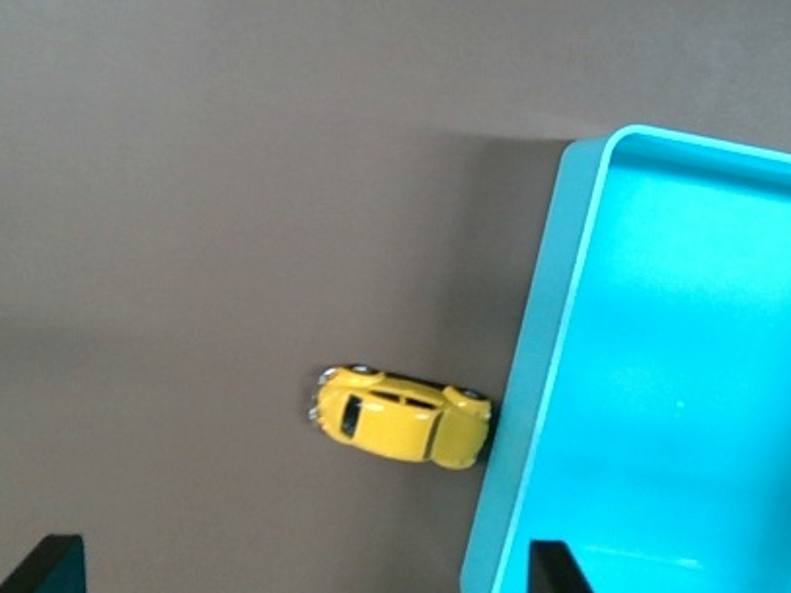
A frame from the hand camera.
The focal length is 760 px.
How far off are the gripper fingertips from the yellow beetle car at 394,416?
[A] 15 cm
[B] 102 cm
[C] 28 cm
[D] 53 cm
=> [C]
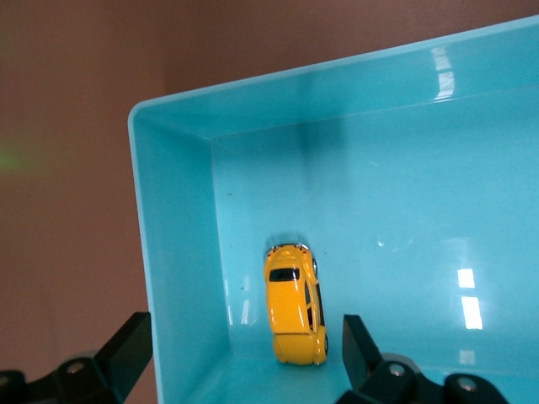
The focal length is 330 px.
How far off are the gripper fingertips from the yellow beetle car at 290,269?
[A] 11 cm
[B] 5 cm
[C] 24 cm
=> [A]
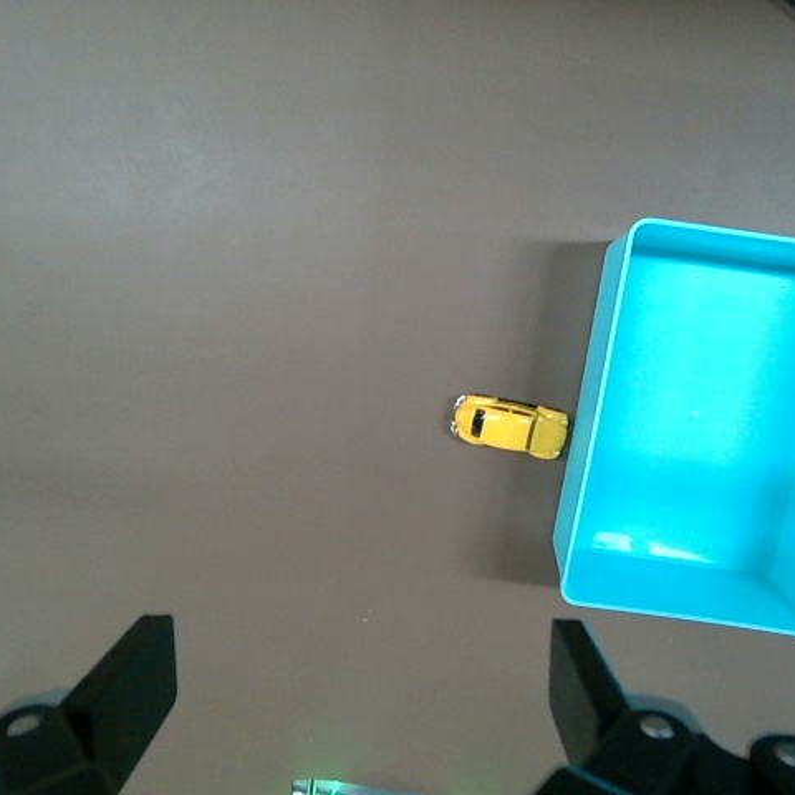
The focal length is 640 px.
How far off are the gripper fingertips from the yellow beetle car at 486,421?
[A] 14 cm
[B] 43 cm
[C] 77 cm
[D] 24 cm
=> [B]
